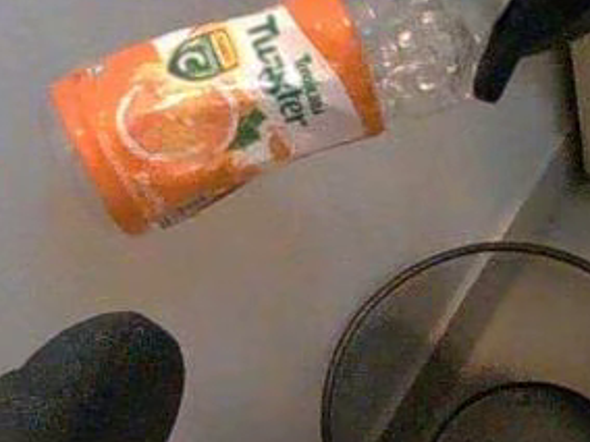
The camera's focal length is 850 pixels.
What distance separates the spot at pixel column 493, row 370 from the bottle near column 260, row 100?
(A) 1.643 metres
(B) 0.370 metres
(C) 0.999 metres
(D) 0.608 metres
(D)
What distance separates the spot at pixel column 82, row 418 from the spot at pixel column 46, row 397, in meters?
0.004 metres.
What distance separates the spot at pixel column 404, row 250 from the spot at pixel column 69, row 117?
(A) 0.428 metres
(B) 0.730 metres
(A)
